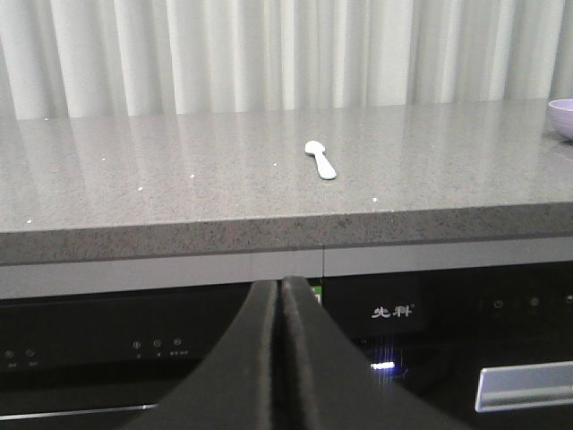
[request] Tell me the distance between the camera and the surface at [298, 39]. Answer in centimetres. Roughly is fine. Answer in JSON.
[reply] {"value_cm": 104}
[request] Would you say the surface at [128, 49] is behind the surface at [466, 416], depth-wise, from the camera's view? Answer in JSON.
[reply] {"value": true}
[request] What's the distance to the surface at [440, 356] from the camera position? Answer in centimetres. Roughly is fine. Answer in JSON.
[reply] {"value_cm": 58}
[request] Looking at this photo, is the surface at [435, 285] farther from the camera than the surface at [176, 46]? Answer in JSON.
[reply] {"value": false}
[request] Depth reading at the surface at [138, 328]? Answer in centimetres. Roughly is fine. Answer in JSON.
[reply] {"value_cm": 53}
